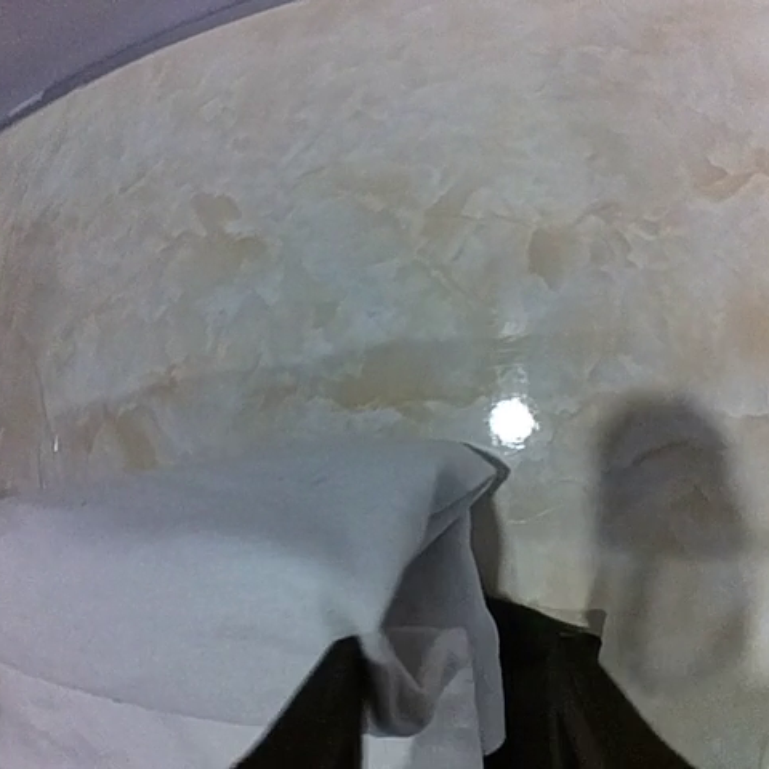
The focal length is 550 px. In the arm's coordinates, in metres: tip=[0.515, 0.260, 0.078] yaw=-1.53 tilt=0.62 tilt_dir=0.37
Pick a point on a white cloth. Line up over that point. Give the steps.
White cloth: pixel (135, 620)
Where the gripper would land: (504, 588)
Error right in the picture ≈ -0.131 m
Error up in the picture ≈ -0.021 m
Picture right, in the arm's axes = (cos(yaw), sin(yaw)) = (cos(-1.53), sin(-1.53)) = (0.041, -0.999)
Picture up, in the arm's axes = (-sin(yaw), cos(yaw)) = (0.999, 0.041)
Move = error right × picture right + error up × picture up = -0.131 × (0.041, -0.999) + (-0.021) × (0.999, 0.041) = (-0.026, 0.130) m
Goal = tip + move = (0.515, 0.260) + (-0.026, 0.130) = (0.489, 0.390) m
Distance to move = √((-0.026)² + 0.130²) = 0.133 m
Already lined up (within 0.02 m)? 0.133 ≥ 0.02, so no
